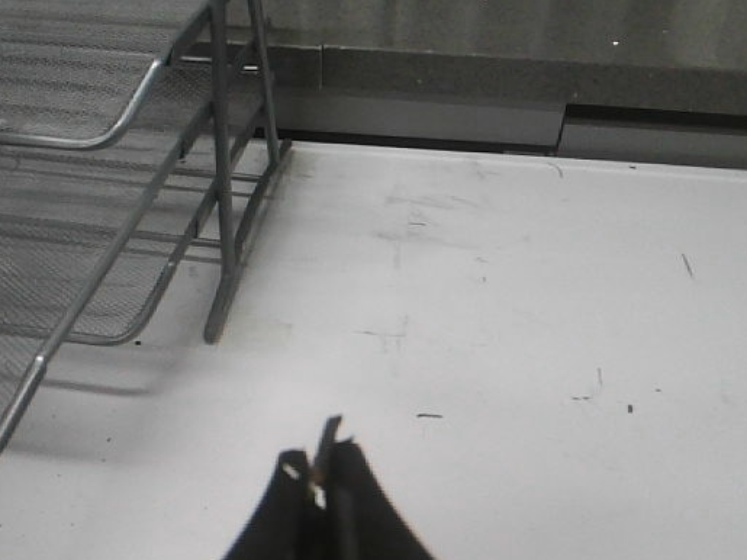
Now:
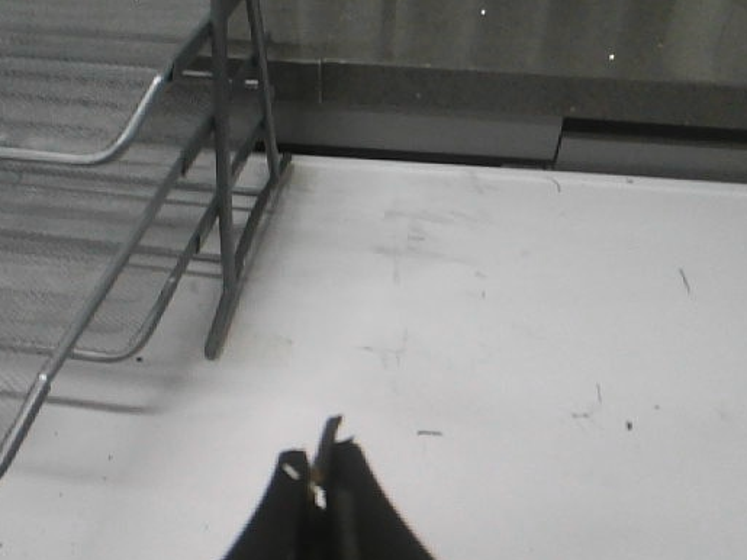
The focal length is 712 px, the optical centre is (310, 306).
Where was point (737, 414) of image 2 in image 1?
[739, 398]
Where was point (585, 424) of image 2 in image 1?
[585, 408]
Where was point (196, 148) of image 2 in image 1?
[194, 134]
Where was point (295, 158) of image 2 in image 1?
[295, 144]
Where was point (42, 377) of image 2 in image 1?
[38, 361]
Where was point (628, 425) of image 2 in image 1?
[629, 408]
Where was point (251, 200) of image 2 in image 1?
[251, 186]
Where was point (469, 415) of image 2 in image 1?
[468, 399]
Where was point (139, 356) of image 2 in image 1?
[138, 339]
